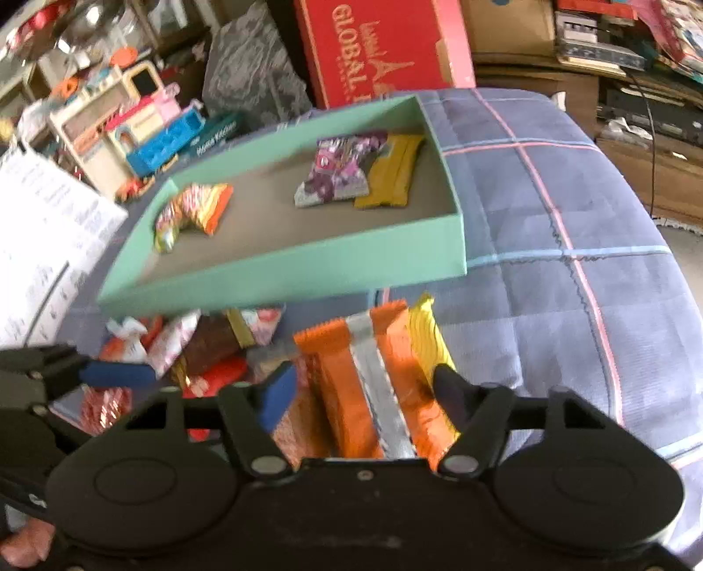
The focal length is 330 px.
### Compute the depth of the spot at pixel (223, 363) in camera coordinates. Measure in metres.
Around 0.229 m.

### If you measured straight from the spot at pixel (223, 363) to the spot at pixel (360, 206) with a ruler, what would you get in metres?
Around 0.190 m.

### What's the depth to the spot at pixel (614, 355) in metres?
Around 0.164 m.

